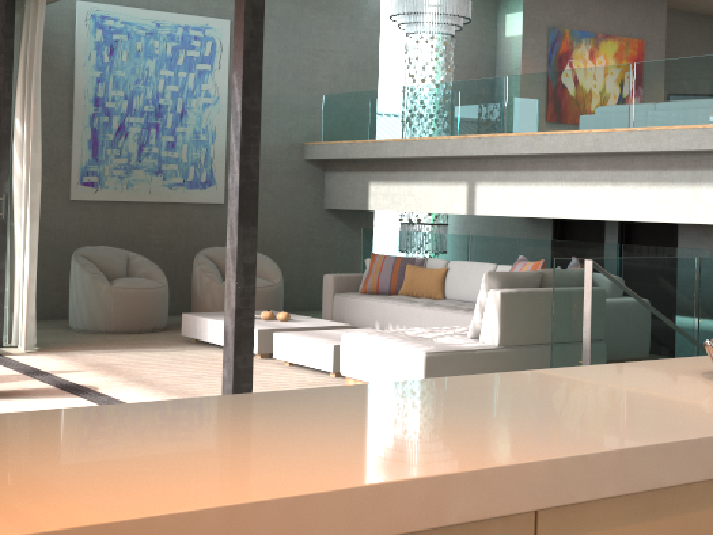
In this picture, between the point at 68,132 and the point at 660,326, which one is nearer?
the point at 660,326

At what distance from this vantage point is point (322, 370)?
900cm

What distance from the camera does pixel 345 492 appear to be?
1723 millimetres

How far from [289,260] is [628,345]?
263 inches

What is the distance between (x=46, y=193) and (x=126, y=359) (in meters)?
3.38

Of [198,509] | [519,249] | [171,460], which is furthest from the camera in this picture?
[519,249]

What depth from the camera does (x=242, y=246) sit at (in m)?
6.56

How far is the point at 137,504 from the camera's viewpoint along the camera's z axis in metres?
1.62

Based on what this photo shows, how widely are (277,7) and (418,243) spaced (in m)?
3.17

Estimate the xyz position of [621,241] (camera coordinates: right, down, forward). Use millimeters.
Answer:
(2784, -274, 12447)

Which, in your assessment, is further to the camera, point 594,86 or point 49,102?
point 49,102

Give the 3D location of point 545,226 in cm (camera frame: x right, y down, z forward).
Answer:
(213, -47, 1345)

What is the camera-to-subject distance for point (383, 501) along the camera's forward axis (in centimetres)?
176

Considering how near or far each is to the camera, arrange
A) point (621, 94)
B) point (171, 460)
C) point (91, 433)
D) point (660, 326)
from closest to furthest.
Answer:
point (171, 460)
point (91, 433)
point (660, 326)
point (621, 94)

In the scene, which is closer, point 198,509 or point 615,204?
point 198,509

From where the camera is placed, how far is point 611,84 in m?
10.1

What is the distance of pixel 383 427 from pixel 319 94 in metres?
12.2

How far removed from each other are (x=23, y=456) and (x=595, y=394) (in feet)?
4.02

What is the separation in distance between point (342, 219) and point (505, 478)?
12590mm

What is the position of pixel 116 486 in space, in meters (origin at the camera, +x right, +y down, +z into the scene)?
(-0.33, 0.30, 1.72)

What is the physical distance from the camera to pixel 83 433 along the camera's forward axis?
2088 mm

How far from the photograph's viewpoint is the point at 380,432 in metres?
2.13

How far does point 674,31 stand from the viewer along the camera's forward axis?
17.3 meters
